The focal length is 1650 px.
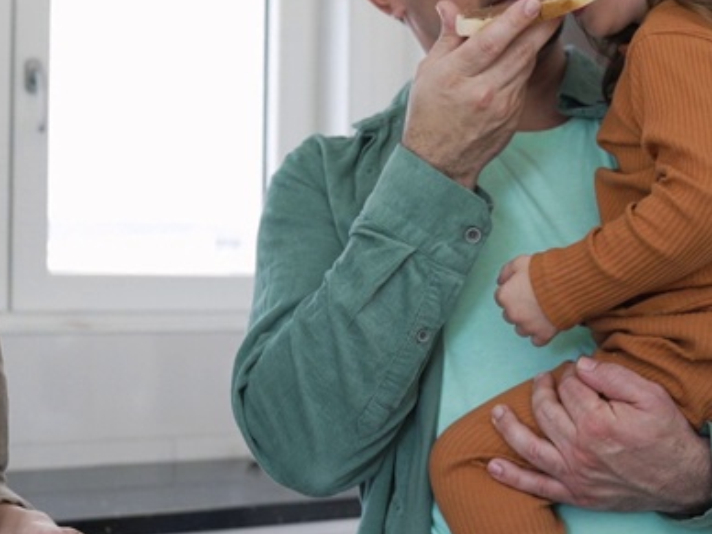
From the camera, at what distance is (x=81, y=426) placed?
296cm

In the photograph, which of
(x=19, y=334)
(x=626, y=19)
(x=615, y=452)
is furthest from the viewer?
(x=19, y=334)

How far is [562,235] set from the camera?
1.55 metres

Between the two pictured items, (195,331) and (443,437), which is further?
(195,331)

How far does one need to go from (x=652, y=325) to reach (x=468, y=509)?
9.6 inches

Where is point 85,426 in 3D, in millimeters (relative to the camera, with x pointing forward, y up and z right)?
(2960, -284, -476)

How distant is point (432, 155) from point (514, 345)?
225 millimetres

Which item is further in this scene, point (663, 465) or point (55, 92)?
point (55, 92)

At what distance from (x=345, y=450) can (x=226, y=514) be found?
1079 mm

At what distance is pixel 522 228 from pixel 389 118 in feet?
0.57

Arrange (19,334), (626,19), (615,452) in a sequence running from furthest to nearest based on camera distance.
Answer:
(19,334), (626,19), (615,452)

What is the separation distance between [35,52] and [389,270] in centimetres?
174

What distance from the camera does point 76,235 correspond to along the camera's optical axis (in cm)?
306

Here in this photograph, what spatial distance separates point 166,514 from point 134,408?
0.60 m

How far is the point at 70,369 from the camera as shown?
294 cm

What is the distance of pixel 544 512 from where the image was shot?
1.38 m

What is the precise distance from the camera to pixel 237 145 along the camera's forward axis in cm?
324

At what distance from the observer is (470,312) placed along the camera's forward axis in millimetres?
1511

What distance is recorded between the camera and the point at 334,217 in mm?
1565

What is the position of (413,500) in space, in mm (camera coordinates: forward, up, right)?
(1457, -207, 52)

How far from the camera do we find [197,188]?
320 cm

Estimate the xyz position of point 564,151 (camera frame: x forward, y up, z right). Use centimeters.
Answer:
(159, 11, 20)

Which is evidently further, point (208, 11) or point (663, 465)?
point (208, 11)
